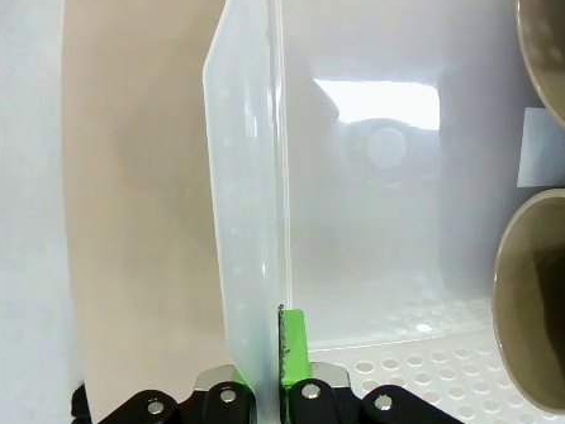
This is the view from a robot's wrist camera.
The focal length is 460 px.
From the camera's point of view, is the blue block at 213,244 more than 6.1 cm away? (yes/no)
blue block not found
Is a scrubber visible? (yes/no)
no
